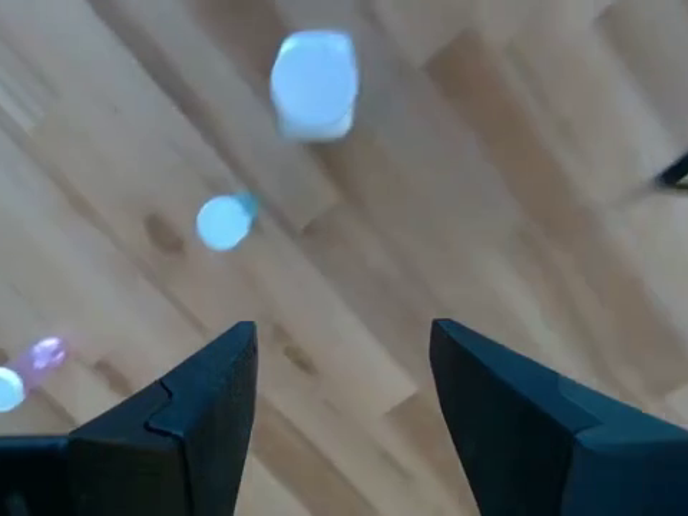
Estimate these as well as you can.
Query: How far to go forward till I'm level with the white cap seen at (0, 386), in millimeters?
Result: 138mm from the fingertips.
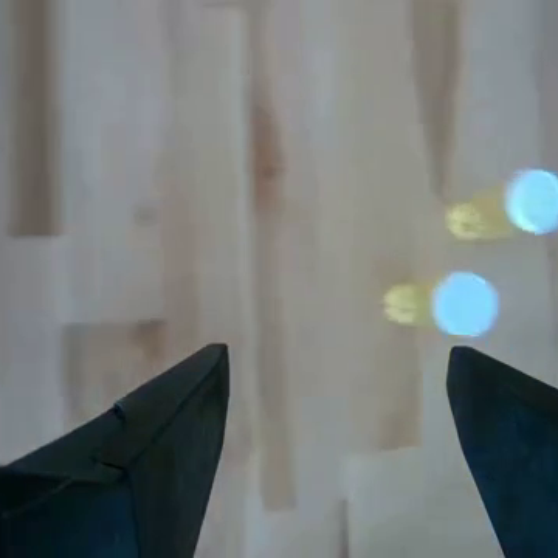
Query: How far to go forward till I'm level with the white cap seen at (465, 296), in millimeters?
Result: 103mm from the fingertips.
